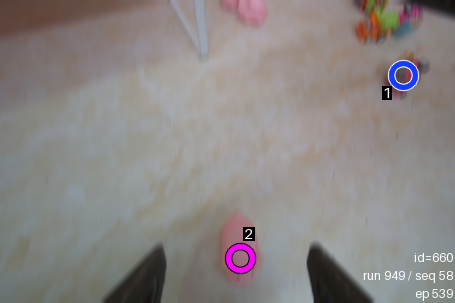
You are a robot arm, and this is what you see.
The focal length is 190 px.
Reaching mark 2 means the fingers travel 3 mm to the right, 48 mm down and 30 mm forward.
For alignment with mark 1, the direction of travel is right.
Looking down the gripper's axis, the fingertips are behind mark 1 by 188 mm.
